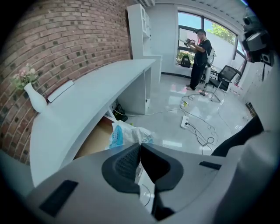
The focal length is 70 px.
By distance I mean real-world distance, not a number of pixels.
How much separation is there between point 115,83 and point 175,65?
114.85 inches

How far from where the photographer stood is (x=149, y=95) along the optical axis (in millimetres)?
1223

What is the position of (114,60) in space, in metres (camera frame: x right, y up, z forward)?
(-0.437, 0.860, 0.921)

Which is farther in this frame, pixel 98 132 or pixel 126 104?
pixel 126 104

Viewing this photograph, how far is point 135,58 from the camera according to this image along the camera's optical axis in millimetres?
1287

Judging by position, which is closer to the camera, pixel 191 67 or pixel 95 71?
pixel 95 71

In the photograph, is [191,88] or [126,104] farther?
[191,88]

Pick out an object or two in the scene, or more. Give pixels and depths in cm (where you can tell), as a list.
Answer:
- white vase (36, 98)
- drawer (94, 141): 29.8 cm
- chair (224, 74)
- person (200, 57)

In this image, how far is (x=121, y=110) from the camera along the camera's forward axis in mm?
1160

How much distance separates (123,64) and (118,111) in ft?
2.457

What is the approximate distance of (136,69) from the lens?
1.424 feet

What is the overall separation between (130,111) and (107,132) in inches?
34.31

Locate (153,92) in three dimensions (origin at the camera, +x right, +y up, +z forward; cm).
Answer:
(31.3, 46.6, 159.2)

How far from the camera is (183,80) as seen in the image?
208.7 centimetres

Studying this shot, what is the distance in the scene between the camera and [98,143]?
30.0 cm

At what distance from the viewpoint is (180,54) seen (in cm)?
196.0

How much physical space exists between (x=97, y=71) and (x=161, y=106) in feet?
3.750

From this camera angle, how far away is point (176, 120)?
3.333ft
